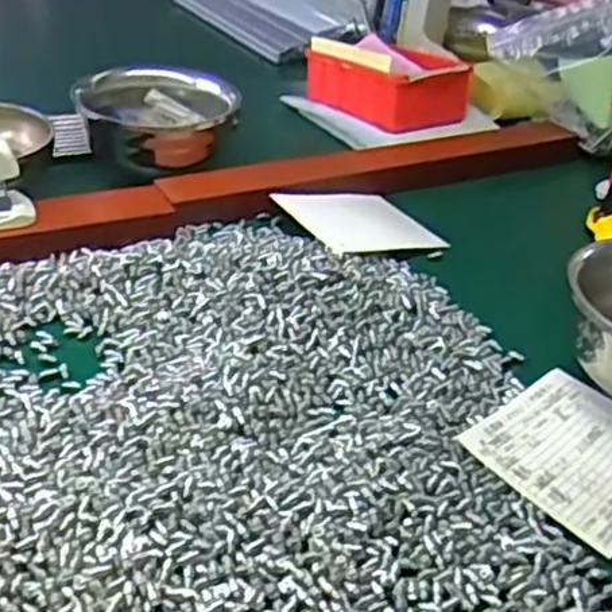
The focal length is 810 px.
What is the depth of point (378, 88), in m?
0.73
